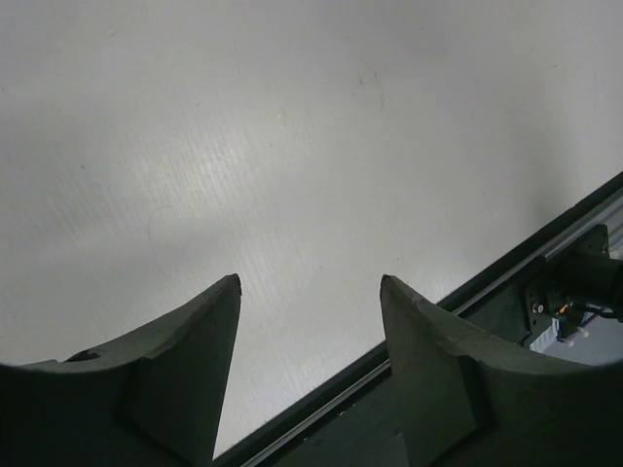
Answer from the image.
Prompt: Say how much deeper the surface at <476, 89> sits than the surface at <250, 160>. (in meters)
Response: 0.107 m.

Prompt: Say how much deeper the surface at <600, 109> sits than the surface at <60, 53>. (in meters)
Response: 0.292 m.

Prompt: Say how much deeper the surface at <43, 80> sits than the surface at <214, 324>. (in meters)
Response: 0.097 m.

Prompt: Range to the surface at <406, 306>, in meters?
Response: 0.112 m.

Prompt: Please give distance of the surface at <406, 306> from the surface at <43, 80>. (in meters)
Response: 0.231 m.

